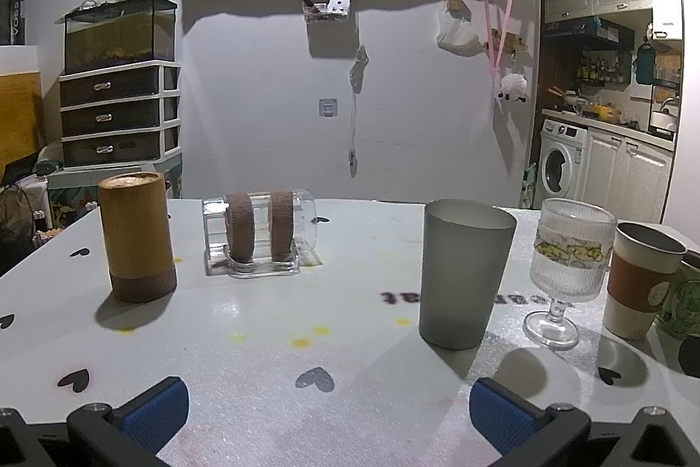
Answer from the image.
Q1. Suppose a robot must pull the grey tumbler, not push it, so it ends up further off-centre in the image. Which side of the grey tumbler should the gripper hold, right or left? Return JSON.
A1. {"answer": "right"}

Q2. Suppose a camera move to centre the washing machine at (559, 178) is too small. Which side of centre will the washing machine at (559, 178) still be on, right or left? Return JSON.
A2. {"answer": "right"}

